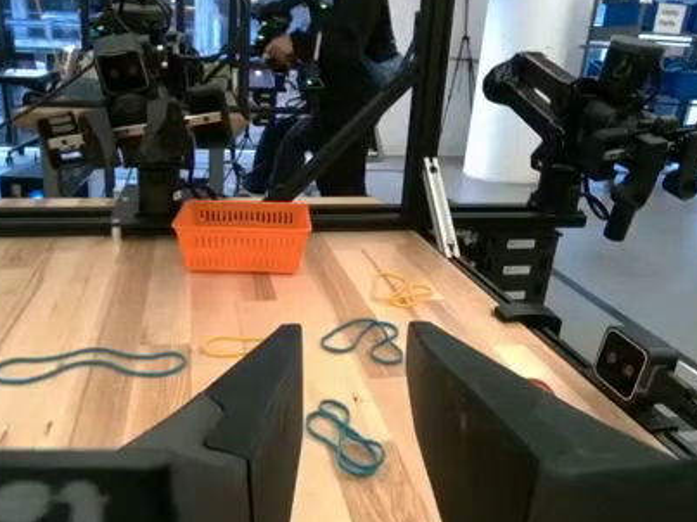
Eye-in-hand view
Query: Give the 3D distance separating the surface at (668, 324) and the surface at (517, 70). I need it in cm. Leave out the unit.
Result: 215.9
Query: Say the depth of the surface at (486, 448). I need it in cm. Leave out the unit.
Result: 7.3
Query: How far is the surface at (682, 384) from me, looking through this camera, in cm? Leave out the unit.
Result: 40.9
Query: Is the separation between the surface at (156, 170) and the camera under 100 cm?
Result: yes
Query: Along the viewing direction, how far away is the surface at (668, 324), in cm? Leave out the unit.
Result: 262.9
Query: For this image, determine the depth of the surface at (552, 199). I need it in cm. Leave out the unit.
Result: 89.3
